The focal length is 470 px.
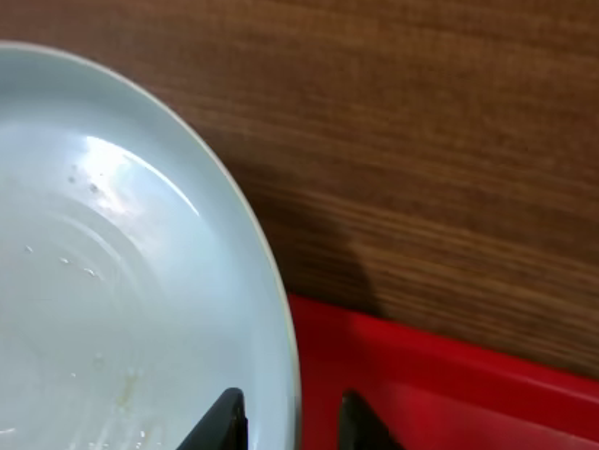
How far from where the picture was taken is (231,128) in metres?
0.162

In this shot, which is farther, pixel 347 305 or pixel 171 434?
pixel 347 305

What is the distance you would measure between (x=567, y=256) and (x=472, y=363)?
0.047 meters

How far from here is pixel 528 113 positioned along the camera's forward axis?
5.93 inches

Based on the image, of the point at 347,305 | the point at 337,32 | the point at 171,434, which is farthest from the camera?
the point at 337,32

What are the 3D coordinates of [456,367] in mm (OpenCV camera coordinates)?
(41, 37, 122)

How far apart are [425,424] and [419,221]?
59 millimetres

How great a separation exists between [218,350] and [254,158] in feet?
0.232

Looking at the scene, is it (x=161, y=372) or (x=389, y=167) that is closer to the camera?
(x=161, y=372)

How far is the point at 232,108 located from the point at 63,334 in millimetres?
90

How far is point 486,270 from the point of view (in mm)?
140

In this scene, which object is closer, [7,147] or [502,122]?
[7,147]

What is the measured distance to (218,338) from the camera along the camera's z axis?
0.359 ft

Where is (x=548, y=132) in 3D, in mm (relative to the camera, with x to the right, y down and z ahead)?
(78, -29, 148)

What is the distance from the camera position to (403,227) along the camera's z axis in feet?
0.481

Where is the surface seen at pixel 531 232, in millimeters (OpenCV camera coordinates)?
(69, 2, 142)

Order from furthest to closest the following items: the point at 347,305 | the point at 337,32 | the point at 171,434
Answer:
the point at 337,32, the point at 347,305, the point at 171,434

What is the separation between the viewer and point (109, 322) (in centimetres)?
11.8

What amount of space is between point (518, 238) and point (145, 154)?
0.109 meters

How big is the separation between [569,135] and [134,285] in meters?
0.136

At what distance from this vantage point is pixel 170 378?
11.3 centimetres

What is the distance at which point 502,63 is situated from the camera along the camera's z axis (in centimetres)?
15.6

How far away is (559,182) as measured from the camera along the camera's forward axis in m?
0.144
